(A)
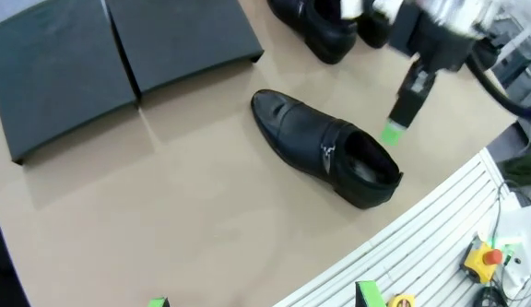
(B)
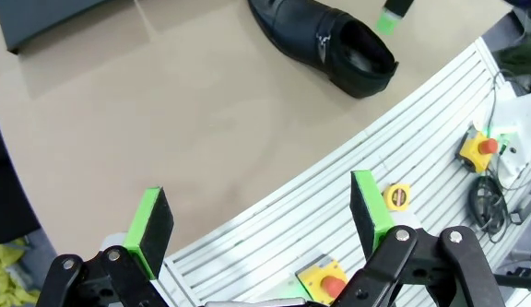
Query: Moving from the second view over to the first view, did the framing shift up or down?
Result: Up
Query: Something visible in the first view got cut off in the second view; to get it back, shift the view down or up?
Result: Up
